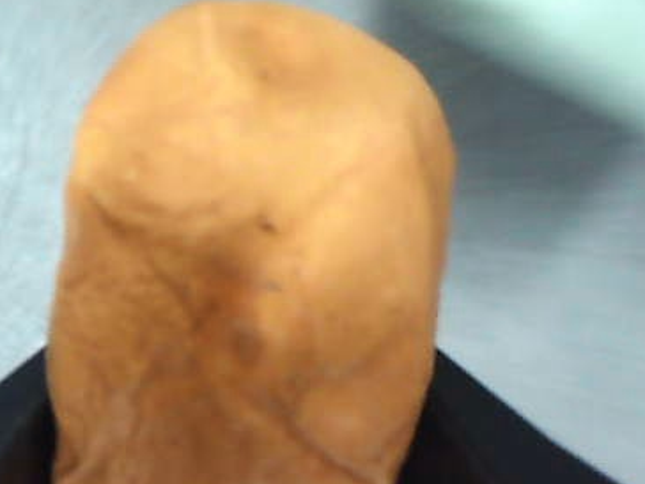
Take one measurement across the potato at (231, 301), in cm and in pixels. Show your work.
True size ≈ 4.6 cm
Endpoints: (58, 282), (437, 324)
Size in the image = sqrt((437 - 58)^2 + (324 - 282)^2) = 381 px
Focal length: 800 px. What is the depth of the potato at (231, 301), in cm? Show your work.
Distance from the camera = focal length * true size / size in the image = 800 * 4.6 / 381 = 9.7 cm
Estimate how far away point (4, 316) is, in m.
0.23
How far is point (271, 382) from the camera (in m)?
0.09
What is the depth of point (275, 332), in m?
0.09
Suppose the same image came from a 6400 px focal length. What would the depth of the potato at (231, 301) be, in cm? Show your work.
Distance from the camera = focal length * true size / size in the image = 6400 * 4.6 / 381 = 77.3 cm
